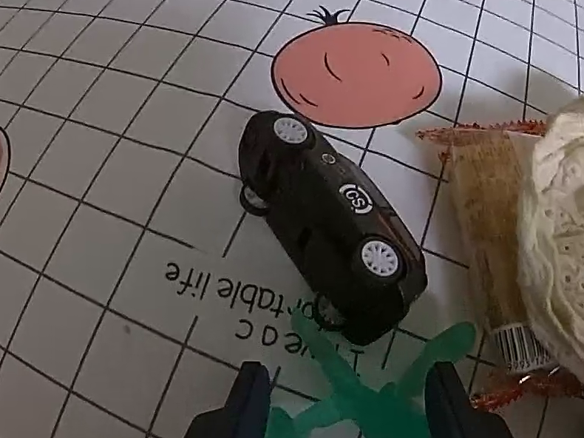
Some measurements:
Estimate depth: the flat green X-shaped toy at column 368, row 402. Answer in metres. 0.130
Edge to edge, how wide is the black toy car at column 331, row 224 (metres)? 0.034
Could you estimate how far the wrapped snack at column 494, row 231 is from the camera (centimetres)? 13.0
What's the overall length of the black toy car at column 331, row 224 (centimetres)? 7.2
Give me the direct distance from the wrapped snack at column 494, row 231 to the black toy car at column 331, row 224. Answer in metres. 0.050
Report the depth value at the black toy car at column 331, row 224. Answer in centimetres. 11.8
